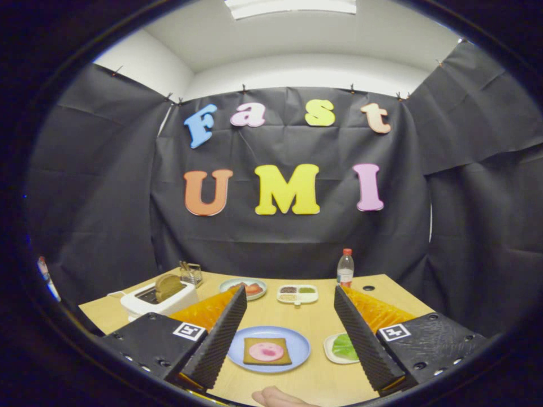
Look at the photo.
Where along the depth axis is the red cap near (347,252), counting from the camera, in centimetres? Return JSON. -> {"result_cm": 58.8}
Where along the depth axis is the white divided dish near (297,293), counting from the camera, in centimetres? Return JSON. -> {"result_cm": 62.7}
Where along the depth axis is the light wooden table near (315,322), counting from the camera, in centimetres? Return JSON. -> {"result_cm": 42.7}
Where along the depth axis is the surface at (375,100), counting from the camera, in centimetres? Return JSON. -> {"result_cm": 95.5}
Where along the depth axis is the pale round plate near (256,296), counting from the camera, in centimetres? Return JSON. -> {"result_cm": 60.6}
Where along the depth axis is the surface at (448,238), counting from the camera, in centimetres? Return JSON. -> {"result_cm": 59.7}
